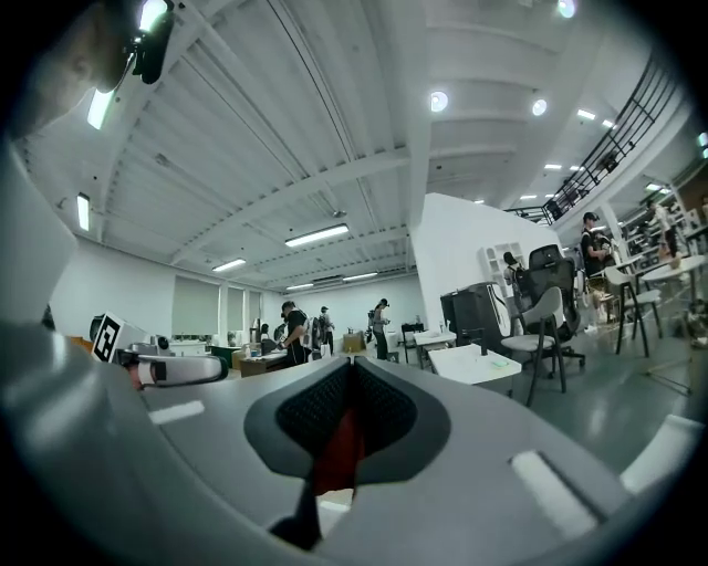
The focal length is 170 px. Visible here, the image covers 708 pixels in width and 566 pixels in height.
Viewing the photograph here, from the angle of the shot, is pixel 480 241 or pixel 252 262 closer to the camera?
pixel 480 241

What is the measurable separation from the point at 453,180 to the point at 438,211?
376.1 cm

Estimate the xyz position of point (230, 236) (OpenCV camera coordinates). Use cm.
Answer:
(-229.3, -70.9, 266.9)

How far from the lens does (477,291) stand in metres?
1.930

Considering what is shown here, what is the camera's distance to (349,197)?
233.8 centimetres

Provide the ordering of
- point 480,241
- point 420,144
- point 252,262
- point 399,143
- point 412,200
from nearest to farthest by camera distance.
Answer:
point 420,144
point 399,143
point 412,200
point 480,241
point 252,262

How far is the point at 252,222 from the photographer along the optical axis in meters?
2.476

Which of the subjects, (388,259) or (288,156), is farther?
(388,259)

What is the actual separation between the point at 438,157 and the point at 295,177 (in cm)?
538.0

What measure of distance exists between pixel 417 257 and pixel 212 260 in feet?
14.781

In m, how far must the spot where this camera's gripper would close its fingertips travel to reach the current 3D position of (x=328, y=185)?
2.043

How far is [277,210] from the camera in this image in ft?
7.701

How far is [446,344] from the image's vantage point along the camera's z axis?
182.5 cm

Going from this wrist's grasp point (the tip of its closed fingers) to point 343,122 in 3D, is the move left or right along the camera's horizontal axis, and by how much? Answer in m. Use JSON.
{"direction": "left", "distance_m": 0.085}

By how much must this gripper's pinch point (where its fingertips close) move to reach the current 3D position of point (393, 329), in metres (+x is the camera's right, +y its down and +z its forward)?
(1.273, 1.721, 4.913)

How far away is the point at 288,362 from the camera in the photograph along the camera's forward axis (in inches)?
73.62

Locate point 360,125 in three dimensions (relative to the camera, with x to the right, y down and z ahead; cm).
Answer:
(6.8, -145.9, 131.2)

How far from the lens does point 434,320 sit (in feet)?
7.876

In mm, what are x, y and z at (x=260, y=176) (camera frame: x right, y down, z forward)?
(-1123, -1184, 1697)

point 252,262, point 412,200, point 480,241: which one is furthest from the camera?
point 252,262

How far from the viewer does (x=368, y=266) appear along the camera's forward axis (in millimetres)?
4902

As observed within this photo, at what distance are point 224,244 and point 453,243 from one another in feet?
15.507

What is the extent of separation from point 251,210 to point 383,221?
2255 mm

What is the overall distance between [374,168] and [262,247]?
277.0 centimetres

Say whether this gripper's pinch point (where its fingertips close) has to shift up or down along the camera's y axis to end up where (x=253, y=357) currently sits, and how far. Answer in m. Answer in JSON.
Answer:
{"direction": "down", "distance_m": 0.965}

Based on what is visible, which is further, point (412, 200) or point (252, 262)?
point (252, 262)

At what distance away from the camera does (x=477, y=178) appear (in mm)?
5397
